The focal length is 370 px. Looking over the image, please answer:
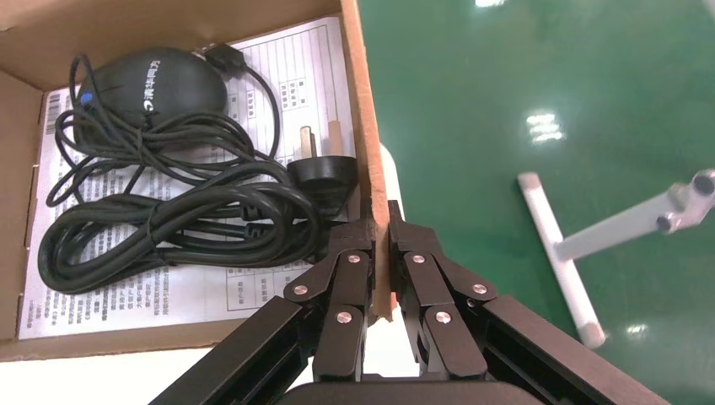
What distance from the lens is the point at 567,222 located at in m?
1.137

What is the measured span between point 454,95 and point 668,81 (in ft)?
2.599

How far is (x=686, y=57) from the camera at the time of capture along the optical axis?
1352 mm

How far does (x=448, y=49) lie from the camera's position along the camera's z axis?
1.327 m

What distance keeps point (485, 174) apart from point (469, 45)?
50.9 cm

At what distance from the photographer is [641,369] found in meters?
1.006

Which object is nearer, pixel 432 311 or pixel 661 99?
pixel 432 311

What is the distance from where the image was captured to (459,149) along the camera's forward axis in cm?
120.6

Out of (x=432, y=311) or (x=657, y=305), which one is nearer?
(x=432, y=311)

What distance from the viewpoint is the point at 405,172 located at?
117.7 centimetres

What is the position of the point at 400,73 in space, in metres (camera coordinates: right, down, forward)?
(0.145, -0.466, 1.290)

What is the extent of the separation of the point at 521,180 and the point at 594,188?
24.7cm

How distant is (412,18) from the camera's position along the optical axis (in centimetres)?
136.4

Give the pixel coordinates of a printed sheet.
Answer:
(278, 72)

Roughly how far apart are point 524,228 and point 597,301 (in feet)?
0.940

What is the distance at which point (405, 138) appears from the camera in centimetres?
121.4

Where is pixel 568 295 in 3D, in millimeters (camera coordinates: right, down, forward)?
(589, 251, 1030)

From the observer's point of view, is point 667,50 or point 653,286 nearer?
point 653,286
